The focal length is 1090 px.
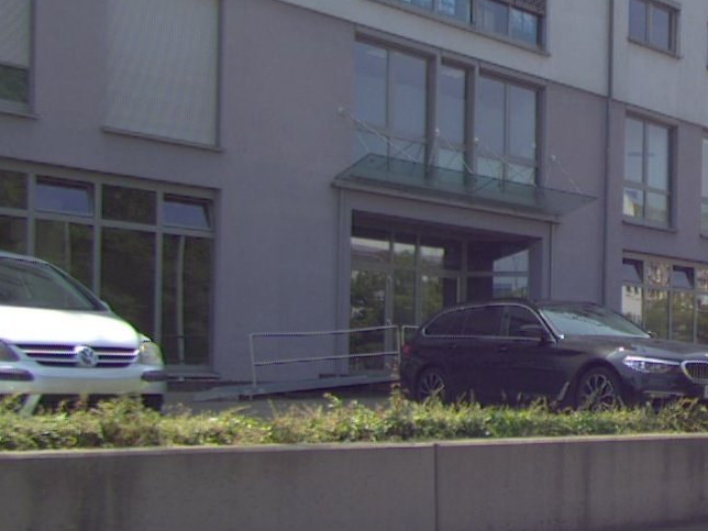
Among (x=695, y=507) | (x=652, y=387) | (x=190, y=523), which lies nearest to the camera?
(x=190, y=523)

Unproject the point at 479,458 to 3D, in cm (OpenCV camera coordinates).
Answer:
(98, 145, 853)

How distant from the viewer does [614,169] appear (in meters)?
25.3

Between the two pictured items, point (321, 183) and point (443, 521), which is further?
point (321, 183)

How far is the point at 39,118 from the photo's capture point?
1845 cm

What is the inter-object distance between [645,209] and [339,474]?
19.6m

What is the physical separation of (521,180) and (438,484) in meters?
14.4

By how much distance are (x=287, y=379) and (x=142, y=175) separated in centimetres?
396

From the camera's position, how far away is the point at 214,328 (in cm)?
1985

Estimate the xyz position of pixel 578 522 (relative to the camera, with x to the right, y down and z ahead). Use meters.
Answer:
(1.86, 2.07, 8.92)

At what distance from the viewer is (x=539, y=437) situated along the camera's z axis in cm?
884

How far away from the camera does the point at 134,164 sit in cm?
1919

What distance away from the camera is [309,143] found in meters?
20.9

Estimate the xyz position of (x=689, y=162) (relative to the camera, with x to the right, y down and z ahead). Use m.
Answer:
(8.41, -2.60, 26.85)

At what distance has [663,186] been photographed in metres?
27.0

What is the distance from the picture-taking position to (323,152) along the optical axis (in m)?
21.1

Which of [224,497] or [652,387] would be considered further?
[652,387]

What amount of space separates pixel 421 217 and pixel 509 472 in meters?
13.8

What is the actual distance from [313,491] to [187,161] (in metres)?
12.5

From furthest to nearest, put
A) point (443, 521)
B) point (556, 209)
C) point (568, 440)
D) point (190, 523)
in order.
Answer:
point (556, 209), point (568, 440), point (443, 521), point (190, 523)

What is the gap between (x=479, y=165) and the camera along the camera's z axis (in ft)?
77.0

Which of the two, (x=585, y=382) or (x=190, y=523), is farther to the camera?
(x=585, y=382)

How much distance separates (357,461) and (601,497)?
2.36 metres
